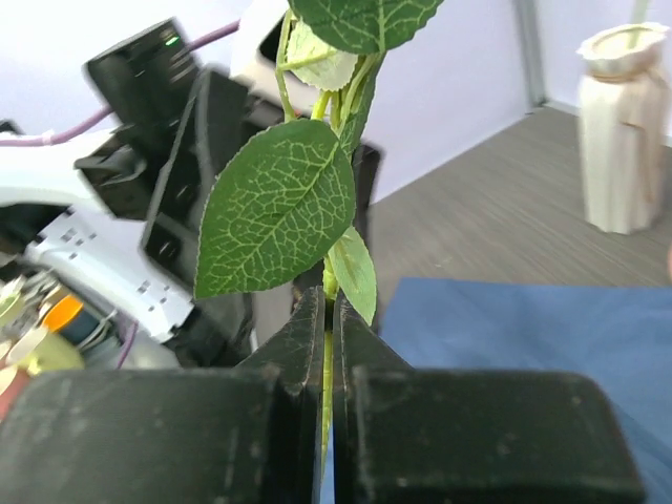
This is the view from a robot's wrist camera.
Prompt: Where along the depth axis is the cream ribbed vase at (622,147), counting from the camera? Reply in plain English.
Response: It's roughly 17.8 inches from the lens.

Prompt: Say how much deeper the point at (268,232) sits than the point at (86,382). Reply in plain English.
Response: 2.9 inches.

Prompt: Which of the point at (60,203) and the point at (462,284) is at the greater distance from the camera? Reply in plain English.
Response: The point at (462,284) lies farther out.

